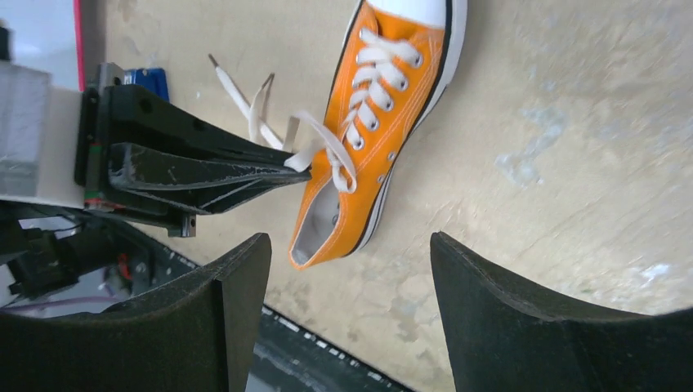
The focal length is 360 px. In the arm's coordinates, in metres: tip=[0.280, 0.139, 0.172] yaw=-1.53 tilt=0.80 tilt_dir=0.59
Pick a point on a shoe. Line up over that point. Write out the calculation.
Shoe: pixel (405, 33)
Going straight down, the gripper lands at: (446, 178)
Gap right in the picture: about -0.019 m
Gap up in the picture: about 0.102 m
Picture right, in the arm's axes = (cos(yaw), sin(yaw)) = (cos(-1.53), sin(-1.53)) = (0.041, -0.999)
Picture up, in the arm's axes = (-sin(yaw), cos(yaw)) = (0.999, 0.041)
Move = gap right * picture right + gap up * picture up = -0.019 * (0.041, -0.999) + 0.102 * (0.999, 0.041) = (0.101, 0.023) m
New position = tip + move = (0.280, 0.139) + (0.101, 0.023) = (0.381, 0.162) m
Distance to move = sqrt(0.101^2 + 0.023^2) = 0.104 m
Lined up to begin with (within 0.02 m)? 0.104 >= 0.02, so no
